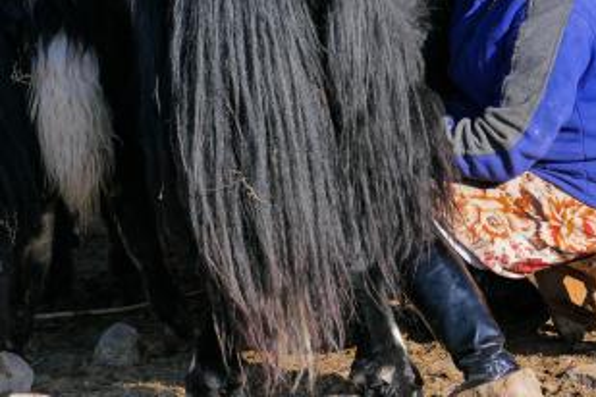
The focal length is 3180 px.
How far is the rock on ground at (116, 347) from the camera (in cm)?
898.4
